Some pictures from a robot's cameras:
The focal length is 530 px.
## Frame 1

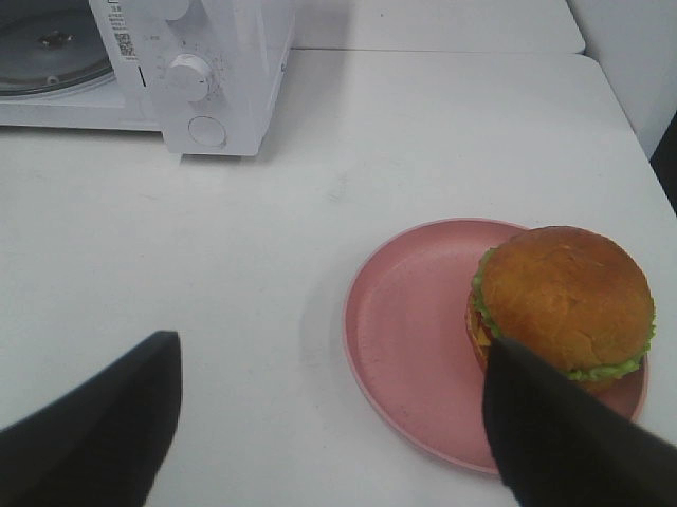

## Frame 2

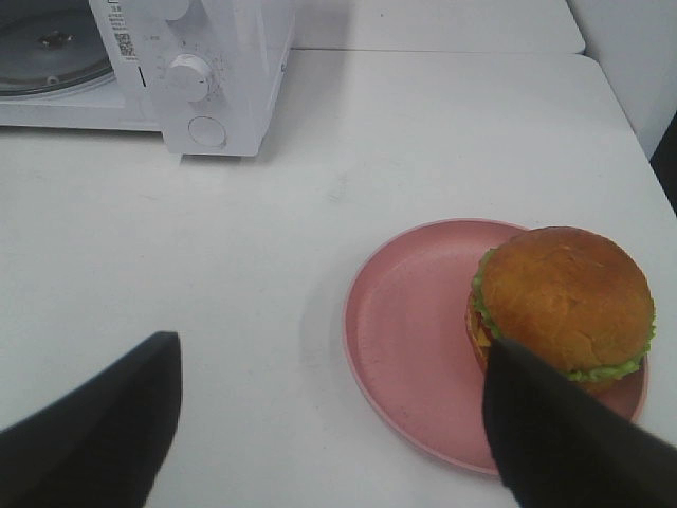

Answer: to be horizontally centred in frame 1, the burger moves left.
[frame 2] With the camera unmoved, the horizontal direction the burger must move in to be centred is left.
